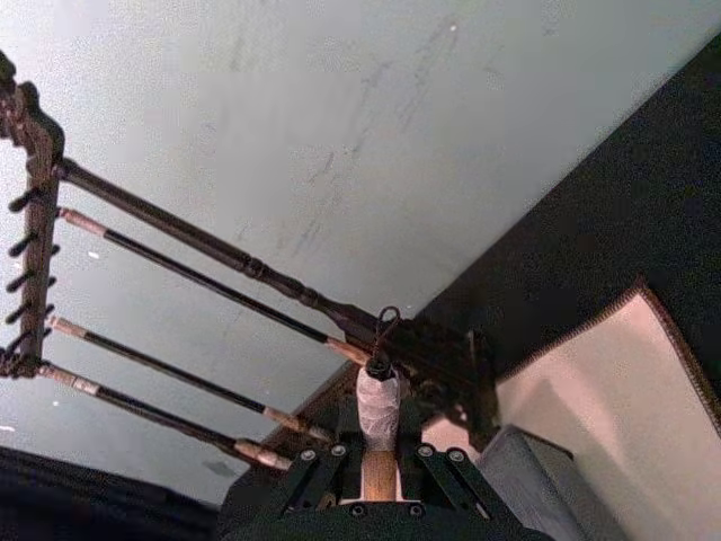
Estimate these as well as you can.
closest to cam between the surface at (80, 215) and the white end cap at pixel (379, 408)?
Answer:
white end cap at pixel (379, 408)
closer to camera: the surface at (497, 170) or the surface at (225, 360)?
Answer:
surface at (497, 170)
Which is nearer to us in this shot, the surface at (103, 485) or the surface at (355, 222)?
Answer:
surface at (355, 222)
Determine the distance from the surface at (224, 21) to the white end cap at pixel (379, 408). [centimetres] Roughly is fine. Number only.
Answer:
32
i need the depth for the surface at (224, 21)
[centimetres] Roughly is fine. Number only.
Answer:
34
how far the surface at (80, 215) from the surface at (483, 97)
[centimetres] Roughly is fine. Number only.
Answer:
30
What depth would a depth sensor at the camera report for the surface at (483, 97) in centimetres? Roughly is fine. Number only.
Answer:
35
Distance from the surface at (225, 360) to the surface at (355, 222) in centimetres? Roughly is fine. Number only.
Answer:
32
